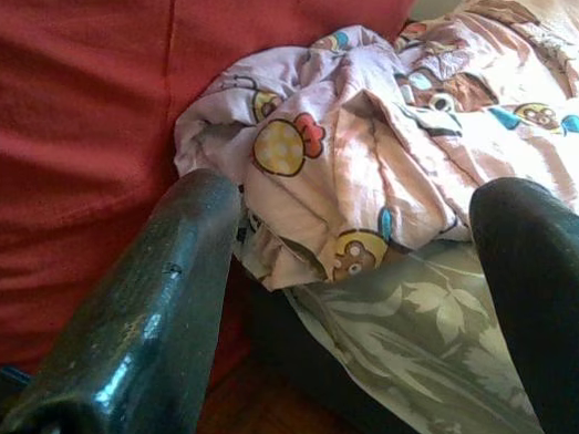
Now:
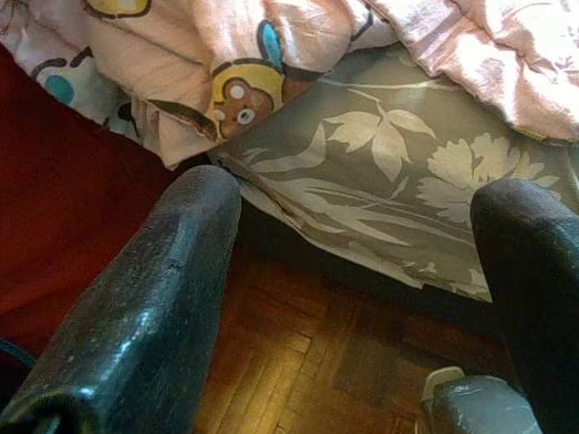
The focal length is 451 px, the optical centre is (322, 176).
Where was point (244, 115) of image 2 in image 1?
[354, 268]
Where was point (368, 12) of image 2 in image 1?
[454, 217]
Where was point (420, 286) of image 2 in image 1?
out of view
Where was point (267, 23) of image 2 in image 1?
[386, 209]
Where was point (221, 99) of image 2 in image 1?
[343, 253]
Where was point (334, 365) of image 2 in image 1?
out of view
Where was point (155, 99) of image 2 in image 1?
[286, 237]
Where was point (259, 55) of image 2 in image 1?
[376, 229]
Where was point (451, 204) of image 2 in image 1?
[491, 374]
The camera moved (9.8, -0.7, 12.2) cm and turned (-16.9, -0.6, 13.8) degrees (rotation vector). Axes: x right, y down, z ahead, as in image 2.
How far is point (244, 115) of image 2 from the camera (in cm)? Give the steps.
In image 1: (354, 268)
Lens distortion: small
Without the rotation = (354, 268) rotated by (16.9, 0.6, -13.8) degrees = (363, 124)
Disparity in x = 363 - 244 = 119 px
Pixels from centre = 363 - 322 = 41 px
Depth = (focal length × move right - pixels from centre × move ahead) / disparity = (451 × 9.8 - 41 × 12.2) / 119 = (4419.8 - 500.2) / 119 = 3919.6 / 119 = 32.9 cm
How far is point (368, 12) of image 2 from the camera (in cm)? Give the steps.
In image 1: (454, 217)
Lens distortion: small
Without the rotation = (454, 217) rotated by (16.9, 0.6, -13.8) degrees = (453, 49)
Disparity in x = 453 - 368 = 85 px
Pixels from centre = 453 - 322 = 131 px
Depth = (focal length × move right - pixels from centre × move ahead) / disparity = (451 × 9.8 - 131 × 12.2) / 85 = (4419.8 - 1598.2) / 85 = 2821.6 / 85 = 33.2 cm
